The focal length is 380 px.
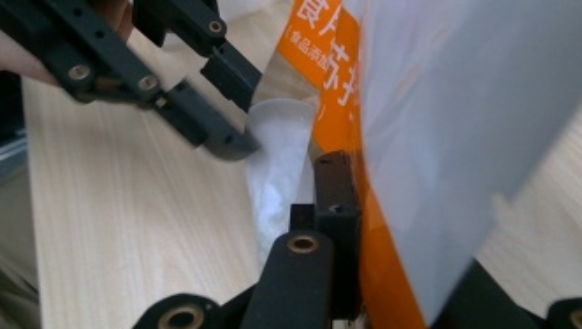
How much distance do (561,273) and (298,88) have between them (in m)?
0.15

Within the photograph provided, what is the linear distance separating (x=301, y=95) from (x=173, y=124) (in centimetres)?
5.6

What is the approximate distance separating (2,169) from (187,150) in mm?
1205

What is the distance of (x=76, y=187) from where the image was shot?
250mm

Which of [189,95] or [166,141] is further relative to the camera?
[166,141]

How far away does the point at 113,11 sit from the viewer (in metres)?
0.18

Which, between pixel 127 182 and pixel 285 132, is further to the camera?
pixel 127 182

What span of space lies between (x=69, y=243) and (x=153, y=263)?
0.06 meters

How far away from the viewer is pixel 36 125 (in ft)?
0.95

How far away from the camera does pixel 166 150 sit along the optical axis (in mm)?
252

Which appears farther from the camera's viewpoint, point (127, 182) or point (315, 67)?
point (127, 182)

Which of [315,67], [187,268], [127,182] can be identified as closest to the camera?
[315,67]

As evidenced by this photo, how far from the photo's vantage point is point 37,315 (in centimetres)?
32.1

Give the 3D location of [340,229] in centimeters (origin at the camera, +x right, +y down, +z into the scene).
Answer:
(1.0, 1.3, 7.9)

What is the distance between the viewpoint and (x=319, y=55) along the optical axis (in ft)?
0.39

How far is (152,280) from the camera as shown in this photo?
20.6 cm

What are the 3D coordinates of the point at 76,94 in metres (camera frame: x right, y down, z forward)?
(-0.077, -0.025, 0.139)

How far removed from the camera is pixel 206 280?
0.20 meters

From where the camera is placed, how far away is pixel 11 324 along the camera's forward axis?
0.30 meters

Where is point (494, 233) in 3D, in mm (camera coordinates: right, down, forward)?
(100, 34, 184)

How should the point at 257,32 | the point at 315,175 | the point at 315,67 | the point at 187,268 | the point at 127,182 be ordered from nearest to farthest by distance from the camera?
the point at 315,175 → the point at 315,67 → the point at 187,268 → the point at 127,182 → the point at 257,32

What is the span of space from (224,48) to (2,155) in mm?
1329

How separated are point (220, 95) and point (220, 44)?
0.10 metres
